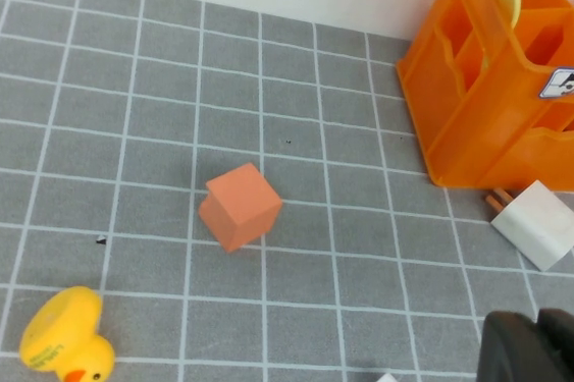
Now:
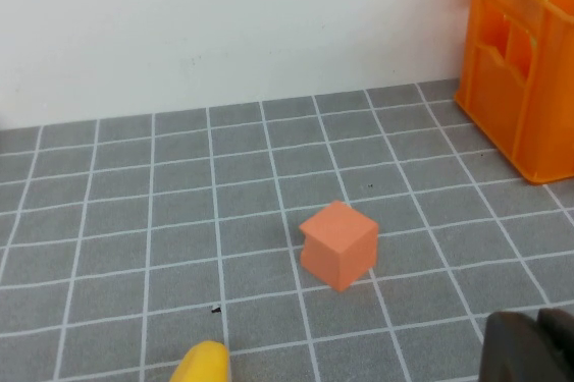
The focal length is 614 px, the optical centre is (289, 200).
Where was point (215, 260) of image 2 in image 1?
[113, 183]
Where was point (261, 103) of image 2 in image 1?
[204, 4]
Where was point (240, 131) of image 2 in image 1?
[173, 33]
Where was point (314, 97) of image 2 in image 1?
[261, 15]
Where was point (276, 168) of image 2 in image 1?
[201, 92]
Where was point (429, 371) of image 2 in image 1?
[286, 352]
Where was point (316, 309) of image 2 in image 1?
[200, 264]
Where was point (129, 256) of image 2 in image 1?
[21, 153]
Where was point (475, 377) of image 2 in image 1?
[325, 368]
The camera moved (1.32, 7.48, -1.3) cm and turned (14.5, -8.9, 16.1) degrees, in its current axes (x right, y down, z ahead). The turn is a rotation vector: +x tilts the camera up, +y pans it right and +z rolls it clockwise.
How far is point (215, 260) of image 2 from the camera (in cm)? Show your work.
Match in image 1: (113, 183)
Lens distortion: small
With the camera's turn undone = (113, 183) rotated by (-14.5, 8.9, -16.1) degrees = (232, 374)
Parallax in y = 374 − 260 = 114 px
Pixels from centre = 374 − 200 = 174 px
Depth = (focal length × move down − pixels from centre × move ahead) / parallax = (614 × 7.48 − 174 × (-1.3)) / 114 = (4592.72 − (-226.2)) / 114 = 4818.92 / 114 = 42.3 cm
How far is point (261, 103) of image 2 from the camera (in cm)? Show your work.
Match in image 1: (204, 4)
Lens distortion: small
With the camera's turn undone = (204, 4) rotated by (-14.5, 8.9, -16.1) degrees = (274, 182)
Parallax in y = 182 − 103 = 79 px
Pixels from centre = 182 − 200 = -18 px
Depth = (focal length × move down − pixels from centre × move ahead) / parallax = (614 × 7.48 − (-18) × (-1.3)) / 79 = (4592.72 − 23.4) / 79 = 4569.32 / 79 = 57.8 cm
